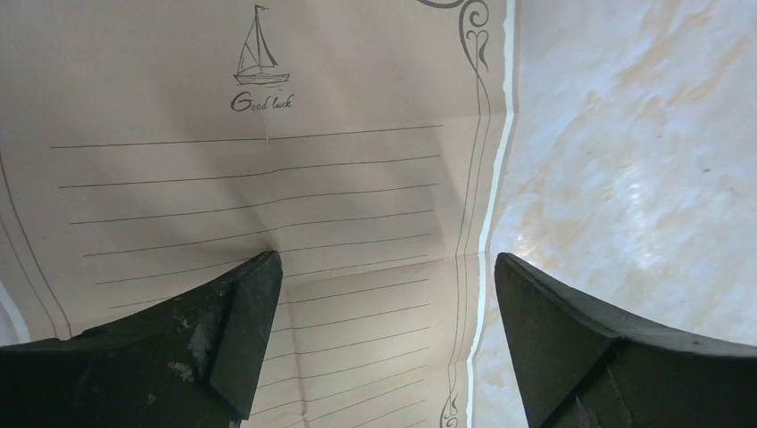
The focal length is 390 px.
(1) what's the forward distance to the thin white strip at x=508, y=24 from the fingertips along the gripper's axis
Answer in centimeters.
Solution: 6.7
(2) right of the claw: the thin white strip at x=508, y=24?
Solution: Yes
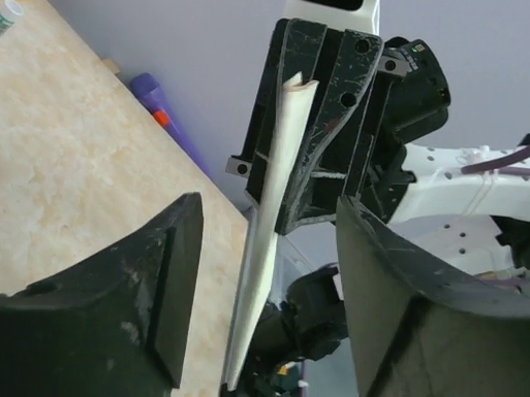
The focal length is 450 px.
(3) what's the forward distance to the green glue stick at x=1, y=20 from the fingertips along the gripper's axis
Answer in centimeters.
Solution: 30.6
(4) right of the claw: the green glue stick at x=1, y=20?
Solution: No
